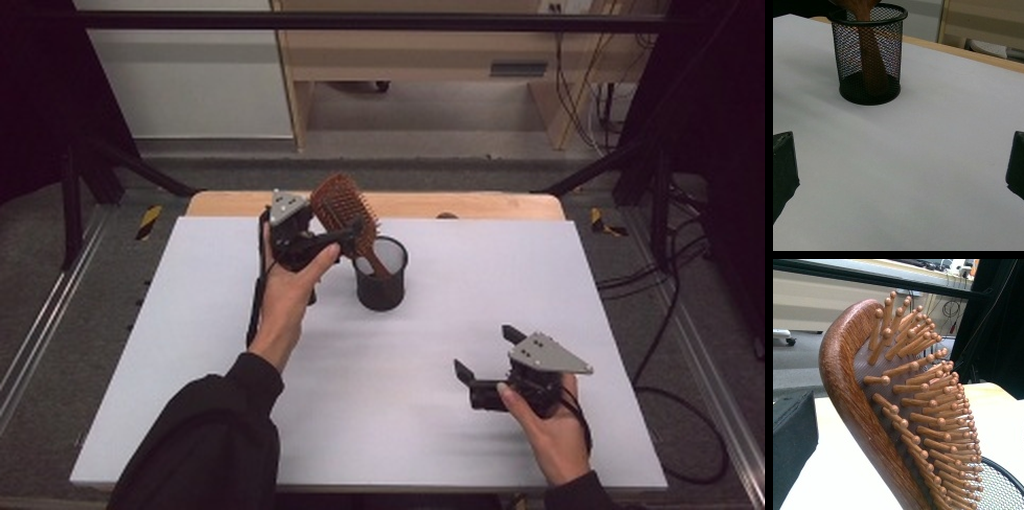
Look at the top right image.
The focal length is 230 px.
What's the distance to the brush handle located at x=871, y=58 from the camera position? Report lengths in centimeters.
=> I'd estimate 24.9 centimeters.
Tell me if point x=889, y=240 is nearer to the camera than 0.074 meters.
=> No
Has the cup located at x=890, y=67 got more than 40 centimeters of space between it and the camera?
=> No
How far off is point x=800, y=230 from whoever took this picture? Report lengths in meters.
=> The depth is 0.156 meters.
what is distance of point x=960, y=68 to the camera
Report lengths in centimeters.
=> Somewhere near 37.6 centimeters.
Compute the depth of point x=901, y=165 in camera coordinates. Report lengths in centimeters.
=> The camera is 20.9 centimeters from point x=901, y=165.
